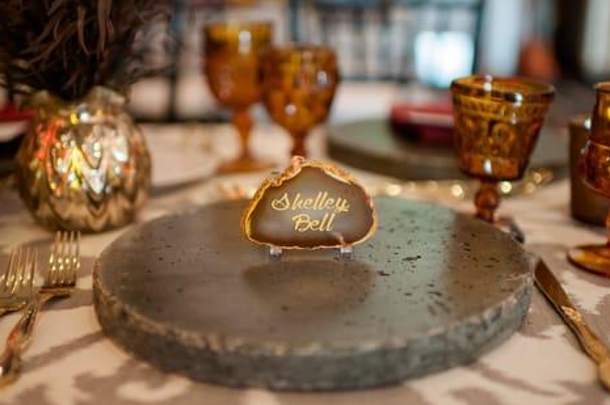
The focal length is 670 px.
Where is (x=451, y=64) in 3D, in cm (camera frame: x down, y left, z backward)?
(-68, -73, -333)

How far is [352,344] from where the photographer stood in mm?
502

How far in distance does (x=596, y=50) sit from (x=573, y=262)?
3.54 meters

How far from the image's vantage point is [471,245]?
70cm

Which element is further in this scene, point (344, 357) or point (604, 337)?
point (604, 337)

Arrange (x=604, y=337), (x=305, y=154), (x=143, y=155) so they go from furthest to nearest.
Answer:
(x=305, y=154) → (x=143, y=155) → (x=604, y=337)

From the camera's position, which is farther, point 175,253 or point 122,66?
point 122,66

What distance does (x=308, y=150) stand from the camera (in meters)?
1.28

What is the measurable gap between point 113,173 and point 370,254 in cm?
35

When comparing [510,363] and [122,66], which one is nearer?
[510,363]

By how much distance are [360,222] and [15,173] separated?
0.49 meters

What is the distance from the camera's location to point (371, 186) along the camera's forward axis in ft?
3.45

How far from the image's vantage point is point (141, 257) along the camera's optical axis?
67cm

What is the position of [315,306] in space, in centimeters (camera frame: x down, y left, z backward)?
(9, -1, -57)

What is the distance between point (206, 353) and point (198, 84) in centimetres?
207

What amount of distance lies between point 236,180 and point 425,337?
64cm

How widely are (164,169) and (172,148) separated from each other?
16 centimetres

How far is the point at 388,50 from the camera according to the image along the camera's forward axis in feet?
8.72

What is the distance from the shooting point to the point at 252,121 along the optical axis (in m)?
1.22

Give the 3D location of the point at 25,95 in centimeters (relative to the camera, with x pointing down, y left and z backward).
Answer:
(-13, 35, -84)

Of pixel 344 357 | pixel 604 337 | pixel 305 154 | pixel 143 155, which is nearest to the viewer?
pixel 344 357

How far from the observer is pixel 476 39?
71.3 inches

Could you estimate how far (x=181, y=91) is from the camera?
2381 mm
